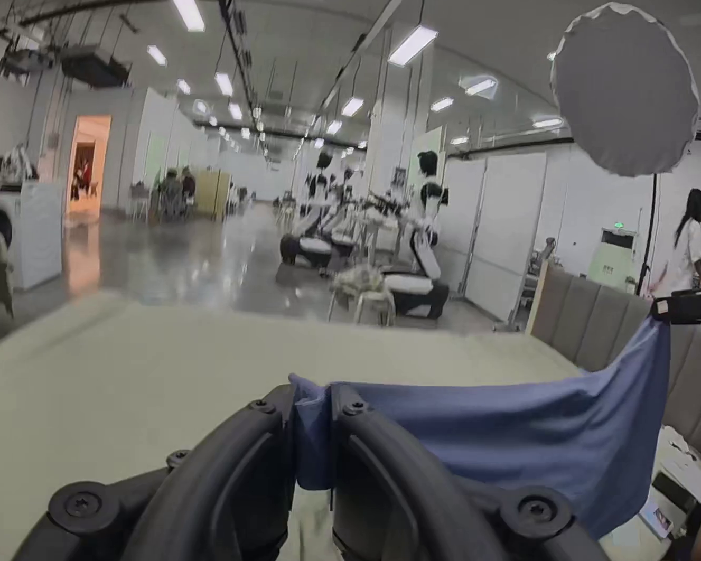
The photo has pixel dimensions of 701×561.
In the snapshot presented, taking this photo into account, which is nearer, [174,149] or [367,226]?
[367,226]

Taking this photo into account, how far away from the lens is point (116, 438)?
37.2cm

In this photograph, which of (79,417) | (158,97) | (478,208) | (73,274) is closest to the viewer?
(79,417)

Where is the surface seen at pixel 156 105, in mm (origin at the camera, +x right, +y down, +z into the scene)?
(-4700, -4284, 5456)

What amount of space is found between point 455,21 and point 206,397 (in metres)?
7.269

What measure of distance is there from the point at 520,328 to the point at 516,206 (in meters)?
1.293

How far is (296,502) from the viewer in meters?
0.381

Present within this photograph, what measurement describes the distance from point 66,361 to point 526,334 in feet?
5.956

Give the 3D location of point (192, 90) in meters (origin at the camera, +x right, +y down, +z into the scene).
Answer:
(-4.273, -5.276, 6.379)

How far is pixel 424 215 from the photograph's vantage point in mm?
2633

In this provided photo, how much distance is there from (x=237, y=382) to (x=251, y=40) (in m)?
8.893

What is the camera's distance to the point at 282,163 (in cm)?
776.5

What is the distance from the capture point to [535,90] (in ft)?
20.754

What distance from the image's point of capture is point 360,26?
5197 mm

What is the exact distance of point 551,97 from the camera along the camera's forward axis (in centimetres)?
635.3

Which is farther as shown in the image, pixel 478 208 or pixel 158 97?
pixel 158 97

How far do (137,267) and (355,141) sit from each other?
725.6cm

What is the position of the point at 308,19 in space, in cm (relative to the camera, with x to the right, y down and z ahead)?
(-79.9, -599.3, 511.4)

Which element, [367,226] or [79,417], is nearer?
[79,417]

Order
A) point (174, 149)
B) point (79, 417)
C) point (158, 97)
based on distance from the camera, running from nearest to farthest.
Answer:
point (79, 417) < point (158, 97) < point (174, 149)

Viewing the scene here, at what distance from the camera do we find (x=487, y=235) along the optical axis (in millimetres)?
3340

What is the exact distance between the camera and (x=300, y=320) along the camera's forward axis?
1115mm

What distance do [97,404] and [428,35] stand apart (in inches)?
186.17
